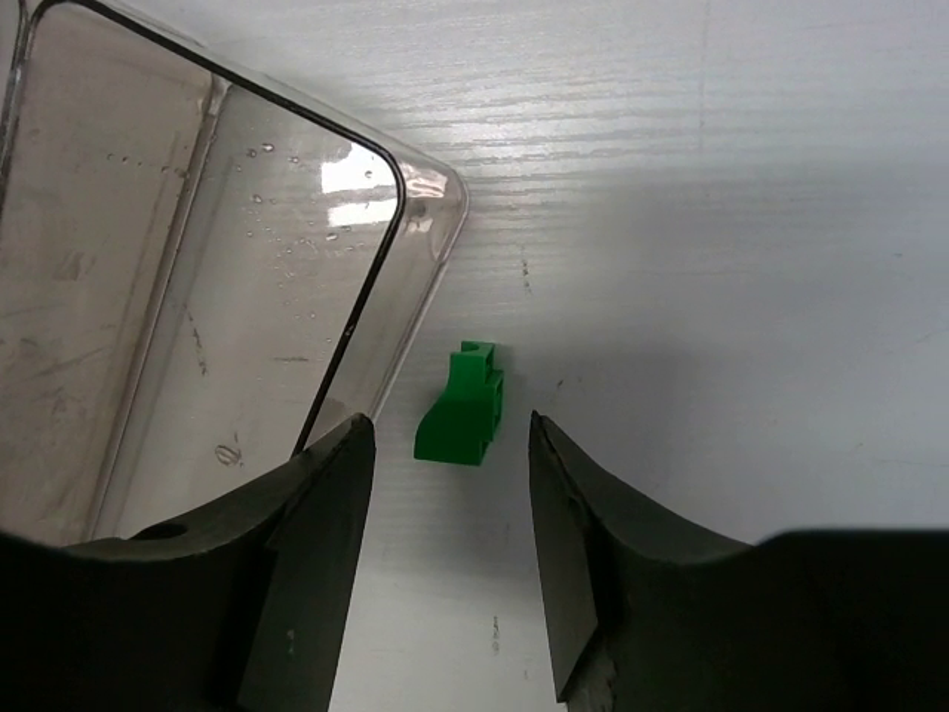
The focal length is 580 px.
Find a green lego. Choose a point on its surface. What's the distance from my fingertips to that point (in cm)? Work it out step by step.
Where the fingertips would meet: pixel (450, 429), depth ≈ 14.9 cm
Green lego: pixel (455, 429), depth ≈ 15.7 cm
Ahead = object depth - fingertip depth = 15.7 - 14.9 = 0.8 cm
Right of the fingertips ≈ 0.1 cm
Down from the fingertips ≈ 0.1 cm
Distance = √(ahead² + right² + down²) = √(0.8² + 0.1² + 0.1²) = 0.8 cm
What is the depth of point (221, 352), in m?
0.183
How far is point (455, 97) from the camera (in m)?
0.151
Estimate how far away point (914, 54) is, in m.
0.133
